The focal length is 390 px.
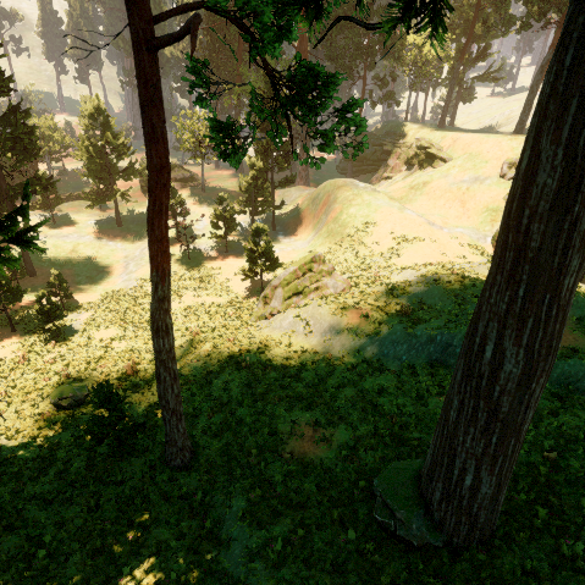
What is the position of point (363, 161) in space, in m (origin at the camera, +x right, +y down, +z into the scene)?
(10.40, -19.16, 60.65)

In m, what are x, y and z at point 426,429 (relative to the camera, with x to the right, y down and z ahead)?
(4.72, 4.88, 13.66)

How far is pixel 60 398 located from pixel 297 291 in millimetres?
14073

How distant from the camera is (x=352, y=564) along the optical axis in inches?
361

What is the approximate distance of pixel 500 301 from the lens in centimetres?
732

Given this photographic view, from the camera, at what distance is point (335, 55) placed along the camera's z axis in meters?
55.7

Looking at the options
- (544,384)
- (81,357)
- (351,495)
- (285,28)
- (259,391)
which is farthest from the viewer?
(81,357)

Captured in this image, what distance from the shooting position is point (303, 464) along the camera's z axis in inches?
497

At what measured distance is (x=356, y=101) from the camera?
29.8 ft

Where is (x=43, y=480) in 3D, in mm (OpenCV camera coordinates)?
(-8976, 6784, 13152)

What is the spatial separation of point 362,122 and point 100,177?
41.3 m

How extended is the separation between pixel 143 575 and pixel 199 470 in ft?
13.2

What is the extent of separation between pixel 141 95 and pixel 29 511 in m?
12.8

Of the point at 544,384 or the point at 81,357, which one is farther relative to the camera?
the point at 81,357

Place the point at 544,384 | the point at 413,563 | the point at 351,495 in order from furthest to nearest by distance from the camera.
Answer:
the point at 351,495 → the point at 413,563 → the point at 544,384

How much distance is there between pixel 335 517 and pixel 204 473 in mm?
5075

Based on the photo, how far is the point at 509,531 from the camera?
9.91 metres

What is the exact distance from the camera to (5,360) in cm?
2389

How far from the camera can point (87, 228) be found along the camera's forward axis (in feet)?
154

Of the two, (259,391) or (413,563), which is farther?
(259,391)

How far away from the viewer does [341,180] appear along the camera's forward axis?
149 feet

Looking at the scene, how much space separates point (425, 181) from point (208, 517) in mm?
41838

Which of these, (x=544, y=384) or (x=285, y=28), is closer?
(x=544, y=384)
